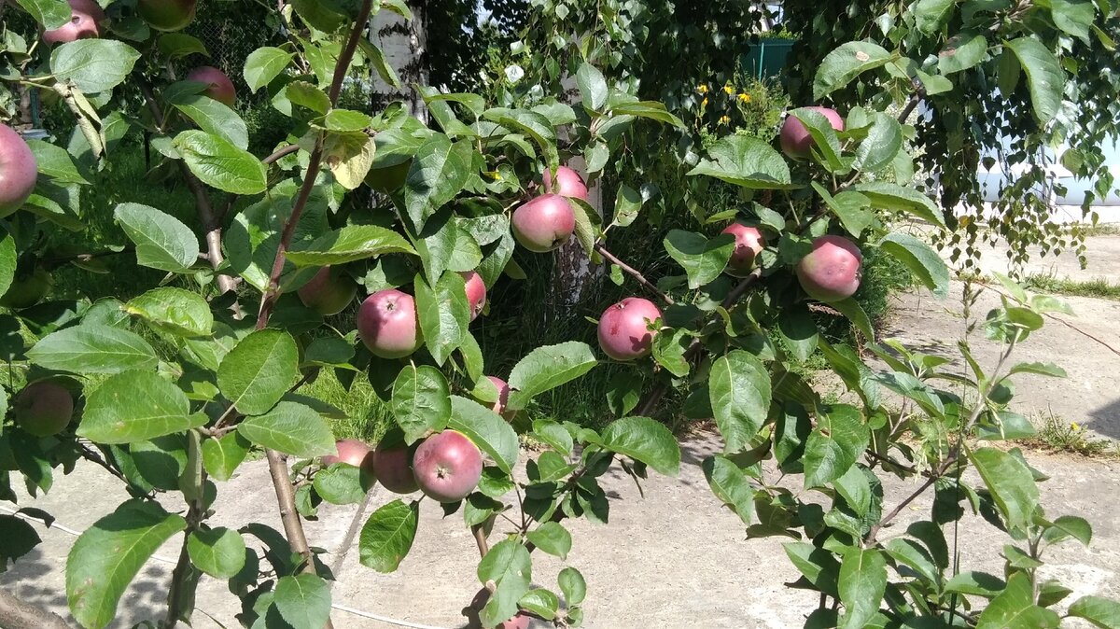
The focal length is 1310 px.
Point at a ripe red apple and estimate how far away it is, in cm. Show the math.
Location: (447, 466)
Edge pixels: (437, 499), (458, 432)
Size in the image = sqrt((458 - 437)^2 + (499 - 432)^2) = 70 px
Actual size ≈ 6.8 cm
Depth = focal length * actual size / size in the image = 1310 * 6.8 / 70 = 127.3 cm
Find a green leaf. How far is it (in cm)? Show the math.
Location: (349, 246)
Edge pixels: (287, 256), (405, 240)
Size in the image = sqrt((405 - 287)^2 + (256 - 240)^2) = 119 px
Actual size ≈ 10.0 cm
Depth = focal length * actual size / size in the image = 1310 * 10.0 / 119 = 110.1 cm
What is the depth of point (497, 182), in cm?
137.4
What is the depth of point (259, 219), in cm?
125.1
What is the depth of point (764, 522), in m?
1.54
